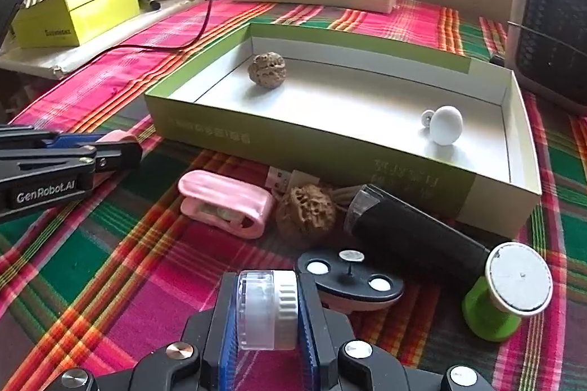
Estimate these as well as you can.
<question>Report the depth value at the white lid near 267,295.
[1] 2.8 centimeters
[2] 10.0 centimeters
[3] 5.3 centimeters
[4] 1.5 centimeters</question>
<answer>2</answer>
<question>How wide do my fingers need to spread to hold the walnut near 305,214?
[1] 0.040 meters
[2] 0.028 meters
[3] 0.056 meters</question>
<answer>2</answer>
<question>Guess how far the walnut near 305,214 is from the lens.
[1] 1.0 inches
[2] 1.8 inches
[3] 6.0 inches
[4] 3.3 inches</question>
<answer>3</answer>
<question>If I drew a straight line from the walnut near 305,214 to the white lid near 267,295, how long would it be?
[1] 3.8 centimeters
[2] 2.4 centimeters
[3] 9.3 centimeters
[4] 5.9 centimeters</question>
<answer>4</answer>
